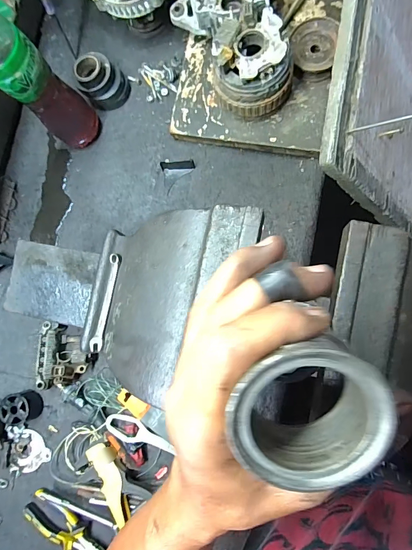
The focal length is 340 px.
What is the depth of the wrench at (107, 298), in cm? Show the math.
Opposite edges: (117, 253), (94, 353)
Actual size across the view ≈ 11.7 cm
Size in pixels = √((117 - 94)² + (353 - 253)²) = 103 px
Distance = focal length × actual size / size in pixels = 340 × 11.7 / 103 = 38.6 cm
